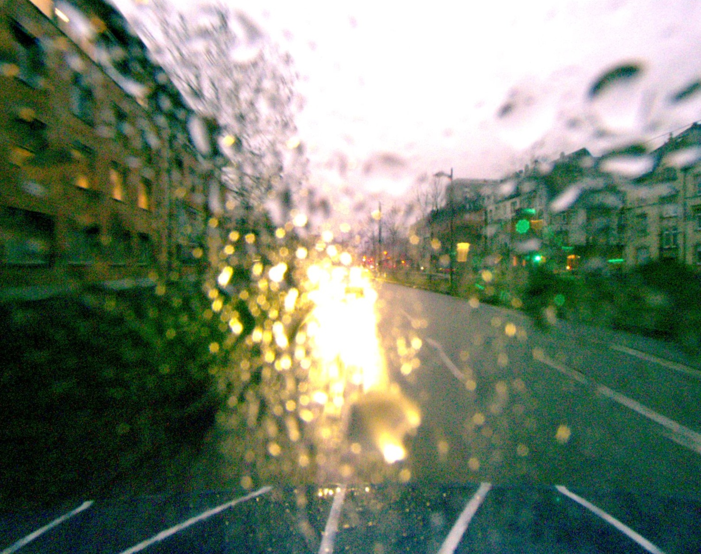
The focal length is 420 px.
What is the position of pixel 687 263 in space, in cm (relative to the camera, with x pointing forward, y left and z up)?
(4544, -3573, 146)

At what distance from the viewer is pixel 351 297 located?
68.8ft

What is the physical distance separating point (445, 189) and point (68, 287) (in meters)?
22.1

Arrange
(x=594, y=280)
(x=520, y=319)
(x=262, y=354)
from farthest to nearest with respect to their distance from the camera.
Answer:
(x=594, y=280) > (x=520, y=319) > (x=262, y=354)

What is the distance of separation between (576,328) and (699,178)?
1873 inches

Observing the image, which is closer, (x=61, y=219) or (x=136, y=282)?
(x=61, y=219)

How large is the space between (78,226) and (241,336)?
14.3 m

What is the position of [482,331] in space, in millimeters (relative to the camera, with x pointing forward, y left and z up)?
(9514, -2933, -1207)

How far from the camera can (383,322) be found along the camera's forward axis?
11673 millimetres

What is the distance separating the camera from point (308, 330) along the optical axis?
1123 cm

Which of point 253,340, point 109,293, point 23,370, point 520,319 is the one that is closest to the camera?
point 23,370

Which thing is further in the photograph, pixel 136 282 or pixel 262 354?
pixel 136 282

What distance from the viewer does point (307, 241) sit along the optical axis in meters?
52.6

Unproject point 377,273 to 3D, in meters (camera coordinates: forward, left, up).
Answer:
(45.15, -2.90, 0.32)

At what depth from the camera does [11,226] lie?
49.3ft

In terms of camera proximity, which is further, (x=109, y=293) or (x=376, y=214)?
(x=376, y=214)

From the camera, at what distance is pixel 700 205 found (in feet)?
145

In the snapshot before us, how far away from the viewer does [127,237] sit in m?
24.3

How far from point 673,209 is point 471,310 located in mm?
47461

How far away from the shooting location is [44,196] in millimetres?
16300

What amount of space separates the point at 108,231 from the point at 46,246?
468 centimetres

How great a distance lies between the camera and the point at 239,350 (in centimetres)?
760

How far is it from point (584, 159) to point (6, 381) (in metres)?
80.0
